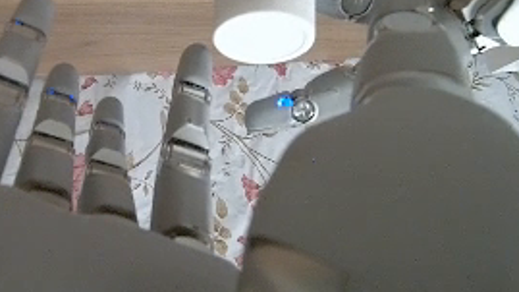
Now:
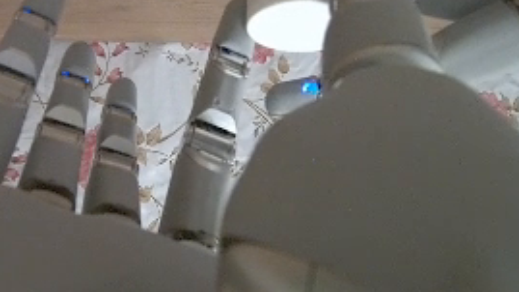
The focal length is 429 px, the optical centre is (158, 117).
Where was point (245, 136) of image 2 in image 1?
[215, 154]
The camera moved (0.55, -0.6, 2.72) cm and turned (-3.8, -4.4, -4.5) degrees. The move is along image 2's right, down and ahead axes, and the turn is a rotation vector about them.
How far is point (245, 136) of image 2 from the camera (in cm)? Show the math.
Match in image 1: (215, 154)
Lens distortion: small
With the camera's turn undone = (215, 154) rotated by (3.8, 4.4, 4.5) degrees = (247, 131)
Disparity in y = 131 - 136 = -5 px, too small to triangulate
Depth by eye ≈ 59.3 cm
